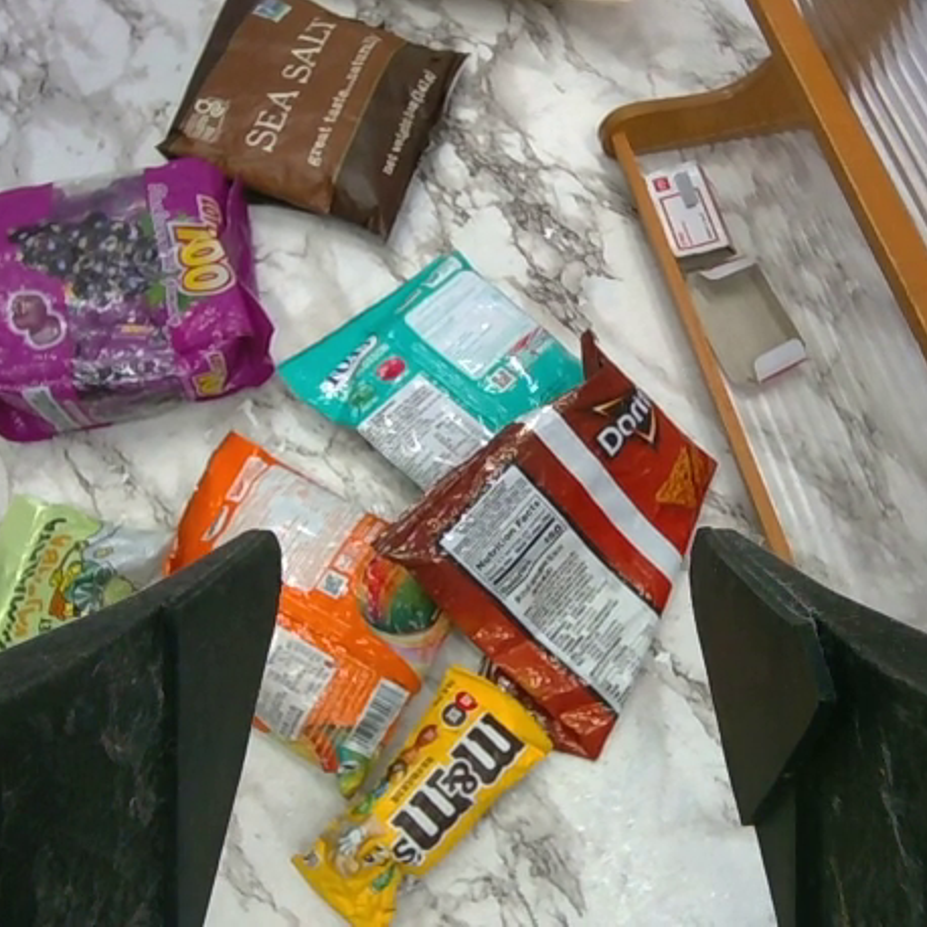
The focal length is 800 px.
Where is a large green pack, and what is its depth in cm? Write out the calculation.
Pixel: (444, 361)
Edges: (354, 427), (521, 312)
Span in pixels = sqrt((521 - 354)**2 + (427 - 312)**2) = 203 px
Real span ~ 12.1 cm
Depth = focal length * real span / span in pixels = 800 * 12.1 / 203 = 47.7 cm
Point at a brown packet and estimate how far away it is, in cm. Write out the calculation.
Pixel: (312, 106)
Edges: (201, 59), (425, 149)
Span in pixels = sqrt((425 - 201)**2 + (149 - 59)**2) = 241 px
Real span ~ 15.3 cm
Depth = focal length * real span / span in pixels = 800 * 15.3 / 241 = 50.8 cm
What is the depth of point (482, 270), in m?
0.51
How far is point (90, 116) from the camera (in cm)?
53.4
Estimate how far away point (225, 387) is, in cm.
44.7
